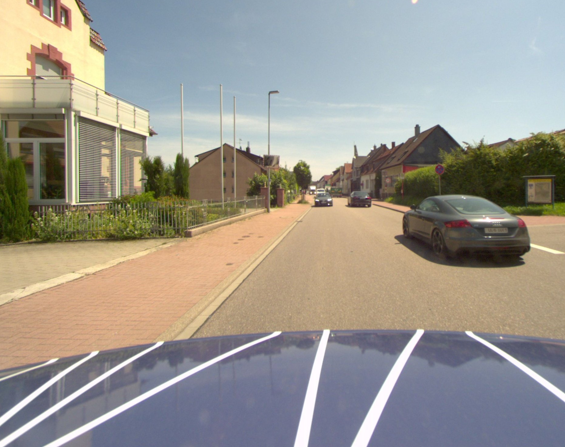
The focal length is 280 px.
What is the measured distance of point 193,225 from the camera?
1066cm

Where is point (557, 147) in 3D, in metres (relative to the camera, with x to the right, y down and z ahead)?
(14.08, -3.78, 11.73)

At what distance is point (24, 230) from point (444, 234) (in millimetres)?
12634

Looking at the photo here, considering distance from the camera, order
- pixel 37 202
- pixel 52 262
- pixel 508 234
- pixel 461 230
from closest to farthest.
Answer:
pixel 508 234 → pixel 461 230 → pixel 52 262 → pixel 37 202

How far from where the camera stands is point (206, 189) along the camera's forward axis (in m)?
53.3

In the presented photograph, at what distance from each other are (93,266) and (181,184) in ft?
19.6

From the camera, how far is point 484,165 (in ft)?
45.5

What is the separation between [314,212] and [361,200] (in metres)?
5.23

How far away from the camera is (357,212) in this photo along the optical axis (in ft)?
62.2

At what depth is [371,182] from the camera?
48.4 m

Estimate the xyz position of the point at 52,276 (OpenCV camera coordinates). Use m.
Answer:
(-4.35, 0.96, 6.37)

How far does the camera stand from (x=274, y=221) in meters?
14.7

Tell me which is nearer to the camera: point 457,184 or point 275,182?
point 457,184

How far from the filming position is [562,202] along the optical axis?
12752mm

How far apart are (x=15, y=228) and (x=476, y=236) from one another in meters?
12.9

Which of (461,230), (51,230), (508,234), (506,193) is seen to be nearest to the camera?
(508,234)

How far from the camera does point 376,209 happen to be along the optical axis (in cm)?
2228

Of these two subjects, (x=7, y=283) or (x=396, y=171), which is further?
(x=396, y=171)

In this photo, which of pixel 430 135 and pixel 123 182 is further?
pixel 430 135

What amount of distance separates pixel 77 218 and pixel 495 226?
12008 millimetres

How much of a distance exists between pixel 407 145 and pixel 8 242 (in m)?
40.0

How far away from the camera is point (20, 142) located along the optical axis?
442 inches

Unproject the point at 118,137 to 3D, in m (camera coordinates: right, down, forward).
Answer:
(-6.90, -3.81, 13.00)
